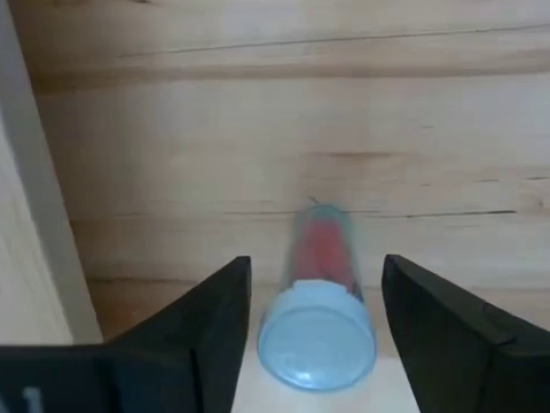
In this image, which is closer: the surface at (x=290, y=186) or the white cap at (x=315, y=330)?
Answer: the white cap at (x=315, y=330)
I'm wondering how far the white cap at (x=315, y=330) is from the surface at (x=23, y=119).
Answer: 91 mm
From the camera, how far is the surface at (x=260, y=195)?
Answer: 137 mm
